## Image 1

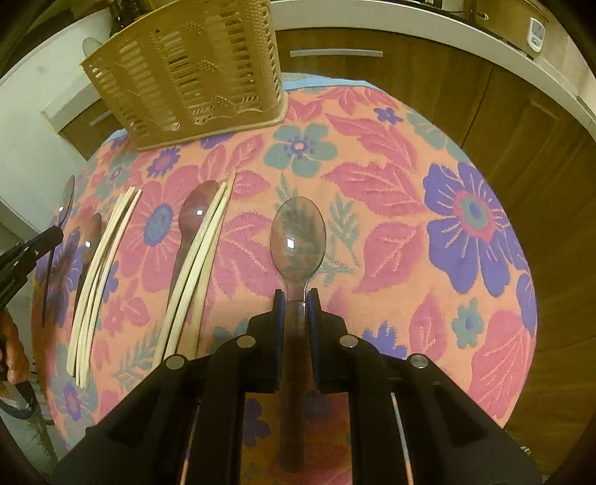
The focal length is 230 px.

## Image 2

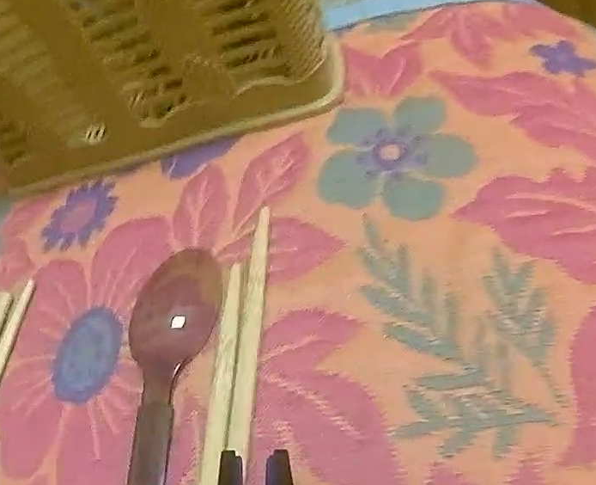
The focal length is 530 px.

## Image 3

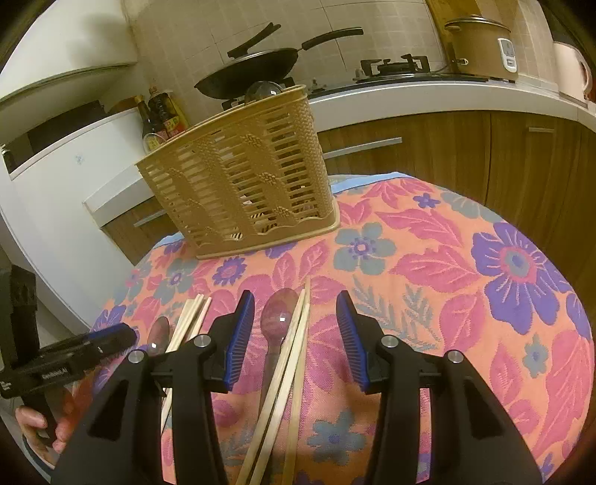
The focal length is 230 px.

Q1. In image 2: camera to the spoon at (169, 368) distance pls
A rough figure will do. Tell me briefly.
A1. About 16 cm.

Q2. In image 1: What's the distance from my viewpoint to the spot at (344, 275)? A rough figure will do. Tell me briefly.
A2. Maybe 13 cm.

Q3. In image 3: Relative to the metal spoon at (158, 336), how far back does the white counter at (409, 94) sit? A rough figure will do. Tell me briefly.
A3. 9 cm.

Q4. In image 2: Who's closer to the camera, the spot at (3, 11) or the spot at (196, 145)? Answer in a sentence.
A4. Pretty sure it's the spot at (3, 11).

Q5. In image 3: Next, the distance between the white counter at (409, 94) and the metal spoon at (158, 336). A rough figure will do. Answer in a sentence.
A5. That's roughly 47 cm.

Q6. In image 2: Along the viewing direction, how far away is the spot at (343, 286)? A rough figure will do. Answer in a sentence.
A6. It's about 16 cm away.

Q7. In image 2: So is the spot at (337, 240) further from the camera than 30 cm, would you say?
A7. No

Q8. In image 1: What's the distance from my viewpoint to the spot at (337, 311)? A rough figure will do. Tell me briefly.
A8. Approximately 12 cm.

